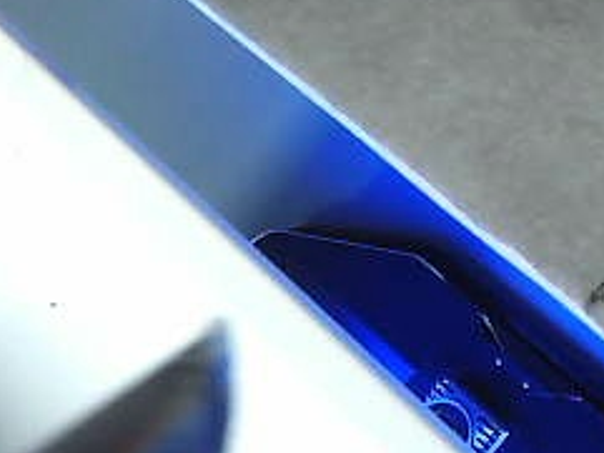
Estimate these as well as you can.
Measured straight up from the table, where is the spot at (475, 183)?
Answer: about 0.0cm
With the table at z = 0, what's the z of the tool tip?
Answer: about 19.1cm
